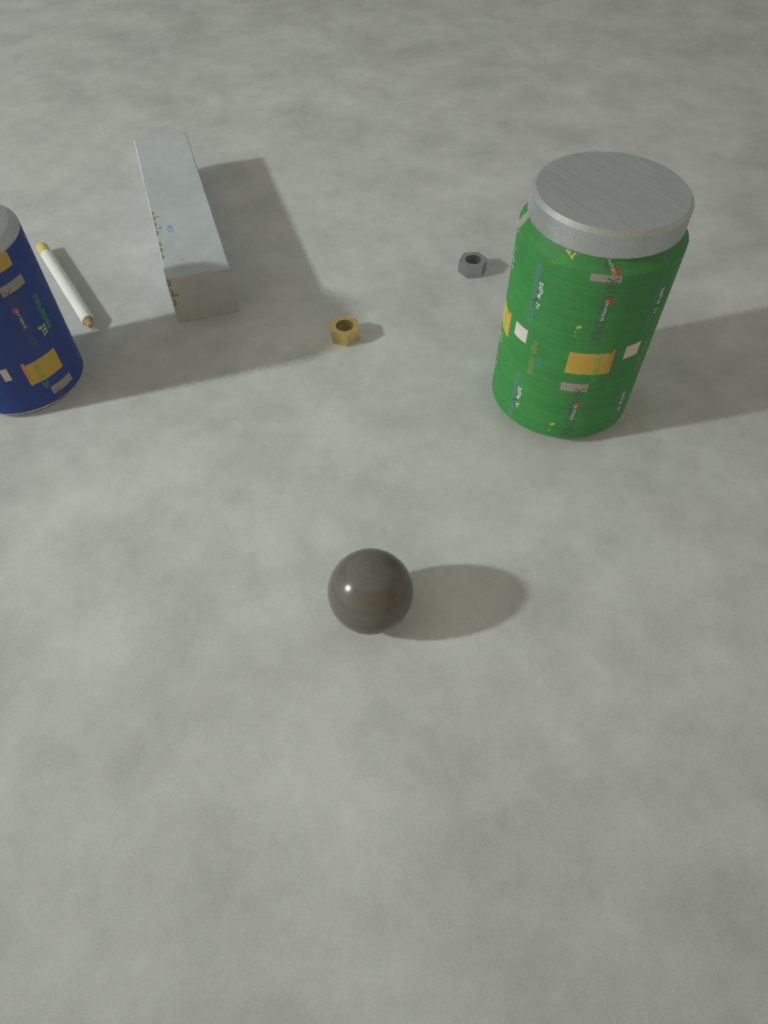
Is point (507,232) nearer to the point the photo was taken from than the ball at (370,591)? no
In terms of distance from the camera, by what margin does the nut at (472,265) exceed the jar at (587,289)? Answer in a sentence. The nut at (472,265) is 18.5 cm farther back.
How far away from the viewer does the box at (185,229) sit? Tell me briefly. Somewhere near 50.7 cm.
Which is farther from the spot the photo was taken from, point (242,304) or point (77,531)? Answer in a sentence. Point (242,304), it's more distant.
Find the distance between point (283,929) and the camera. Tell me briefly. 27.4 cm or so.
